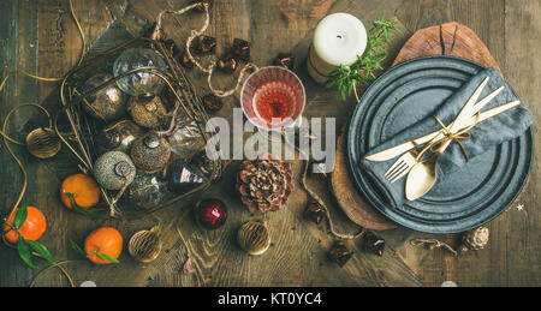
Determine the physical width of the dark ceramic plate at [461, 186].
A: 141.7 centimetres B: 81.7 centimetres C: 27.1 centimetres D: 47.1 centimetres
C: 27.1 centimetres
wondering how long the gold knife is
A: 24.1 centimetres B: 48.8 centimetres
A: 24.1 centimetres
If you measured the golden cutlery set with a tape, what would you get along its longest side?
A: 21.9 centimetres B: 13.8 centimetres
A: 21.9 centimetres
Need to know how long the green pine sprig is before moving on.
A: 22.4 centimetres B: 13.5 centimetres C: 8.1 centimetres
B: 13.5 centimetres
